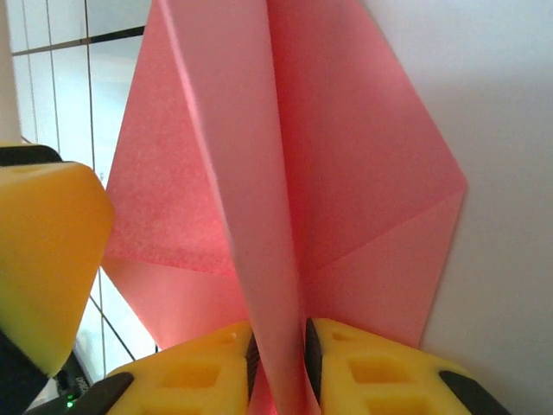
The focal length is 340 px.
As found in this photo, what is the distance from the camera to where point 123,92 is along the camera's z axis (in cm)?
18.4

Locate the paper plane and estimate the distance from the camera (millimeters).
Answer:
(346,173), 84 millimeters

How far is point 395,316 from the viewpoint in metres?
0.081

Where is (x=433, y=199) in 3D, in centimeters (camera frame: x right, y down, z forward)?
(3.3, -0.2, 7.1)

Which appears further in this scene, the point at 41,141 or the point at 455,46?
the point at 41,141

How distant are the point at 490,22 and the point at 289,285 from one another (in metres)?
0.067

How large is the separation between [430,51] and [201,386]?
83mm

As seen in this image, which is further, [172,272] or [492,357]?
[172,272]

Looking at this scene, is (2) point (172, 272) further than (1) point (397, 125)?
Yes

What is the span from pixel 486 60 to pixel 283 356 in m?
0.075

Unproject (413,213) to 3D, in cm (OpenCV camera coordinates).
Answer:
(3.0, 0.0, 7.4)

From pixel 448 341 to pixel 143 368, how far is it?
0.208 feet

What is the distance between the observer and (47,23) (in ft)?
0.923

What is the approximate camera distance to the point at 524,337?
63 mm

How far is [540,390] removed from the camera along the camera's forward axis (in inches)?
2.47

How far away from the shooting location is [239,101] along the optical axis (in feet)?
0.221

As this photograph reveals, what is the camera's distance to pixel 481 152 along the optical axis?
6.5cm

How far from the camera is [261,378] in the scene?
0.283 ft
